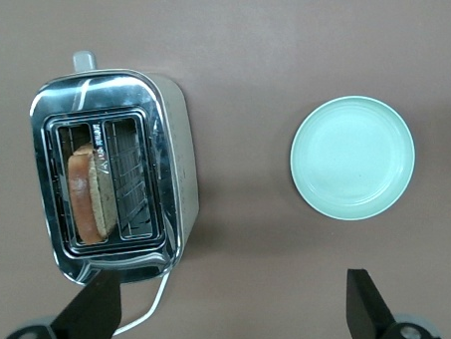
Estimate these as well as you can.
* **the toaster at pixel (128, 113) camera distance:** 16.9in.
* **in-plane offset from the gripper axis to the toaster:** 5.3in to the left and 2.3in up.
